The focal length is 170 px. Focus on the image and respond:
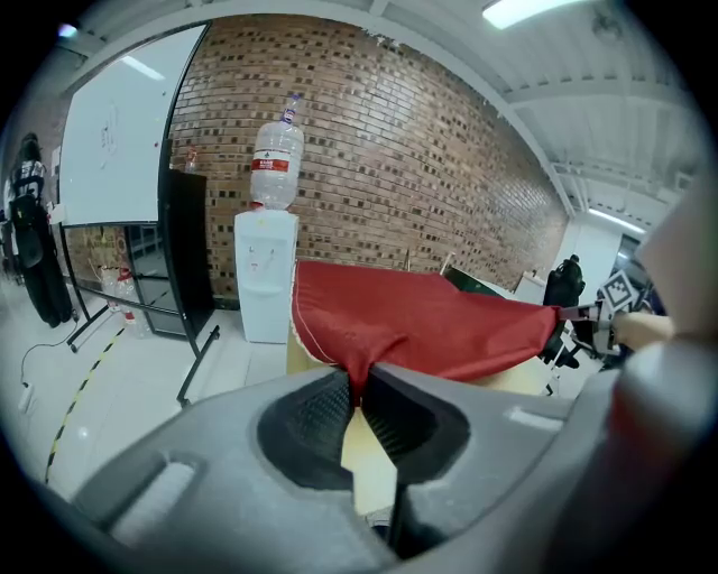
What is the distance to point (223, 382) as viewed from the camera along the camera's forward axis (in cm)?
72.6

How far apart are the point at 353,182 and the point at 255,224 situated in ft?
2.42

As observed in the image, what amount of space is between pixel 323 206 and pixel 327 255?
364 mm

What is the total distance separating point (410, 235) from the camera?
141.5 centimetres

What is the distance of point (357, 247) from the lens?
1.34 metres

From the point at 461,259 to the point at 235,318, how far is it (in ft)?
7.48

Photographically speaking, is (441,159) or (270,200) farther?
(441,159)

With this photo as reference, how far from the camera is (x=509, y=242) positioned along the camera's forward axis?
1.86 m

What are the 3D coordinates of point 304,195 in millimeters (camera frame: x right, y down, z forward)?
(-370, -591, 1059)

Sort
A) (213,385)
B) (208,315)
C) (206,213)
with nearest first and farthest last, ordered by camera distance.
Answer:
(213,385), (206,213), (208,315)

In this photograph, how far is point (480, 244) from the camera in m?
1.70

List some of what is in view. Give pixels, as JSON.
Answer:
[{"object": "red cloth", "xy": [415, 318]}]

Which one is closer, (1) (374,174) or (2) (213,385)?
(2) (213,385)

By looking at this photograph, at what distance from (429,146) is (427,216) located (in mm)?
594

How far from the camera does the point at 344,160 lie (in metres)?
1.02

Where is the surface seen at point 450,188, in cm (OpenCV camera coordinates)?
(81.9, -83.5, 130.3)

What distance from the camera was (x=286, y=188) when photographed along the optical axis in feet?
2.59

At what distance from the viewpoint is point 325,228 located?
1203 mm
